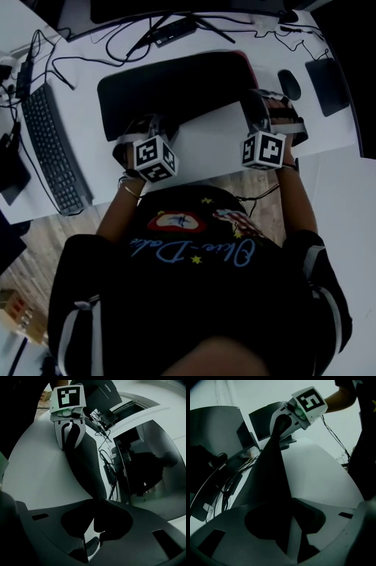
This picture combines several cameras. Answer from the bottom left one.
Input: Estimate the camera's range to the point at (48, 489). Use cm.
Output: Roughly 13.0 centimetres
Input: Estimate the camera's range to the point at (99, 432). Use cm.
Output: Roughly 48.7 centimetres
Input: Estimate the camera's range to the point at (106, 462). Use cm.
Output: Roughly 36.6 centimetres
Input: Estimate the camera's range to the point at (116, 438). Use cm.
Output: Roughly 37.0 centimetres
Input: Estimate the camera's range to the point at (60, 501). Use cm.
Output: Roughly 14.0 centimetres
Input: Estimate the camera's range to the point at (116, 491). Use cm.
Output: Roughly 36.9 centimetres
